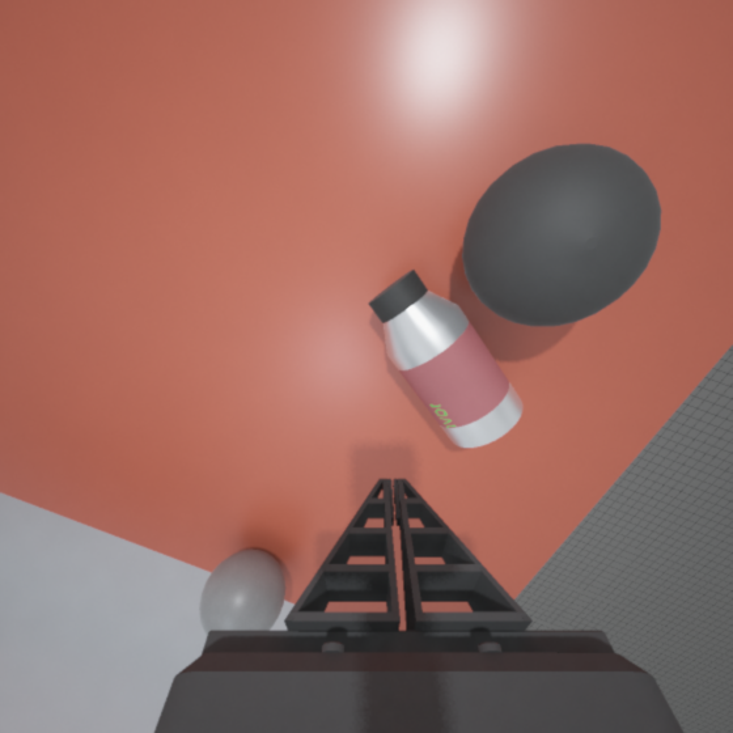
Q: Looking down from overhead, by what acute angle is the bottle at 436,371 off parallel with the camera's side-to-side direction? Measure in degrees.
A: 53°.
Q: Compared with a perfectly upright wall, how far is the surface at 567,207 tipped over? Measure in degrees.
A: 67°.
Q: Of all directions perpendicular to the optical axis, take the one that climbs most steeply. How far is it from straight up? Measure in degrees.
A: 68°.
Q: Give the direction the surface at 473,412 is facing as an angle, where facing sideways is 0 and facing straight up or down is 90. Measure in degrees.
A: 90°.
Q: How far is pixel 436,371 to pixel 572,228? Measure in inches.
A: 3 inches.
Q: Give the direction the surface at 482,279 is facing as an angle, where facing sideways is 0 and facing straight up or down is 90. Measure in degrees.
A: 24°.
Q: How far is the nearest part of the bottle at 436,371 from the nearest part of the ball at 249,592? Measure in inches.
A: 8 inches.
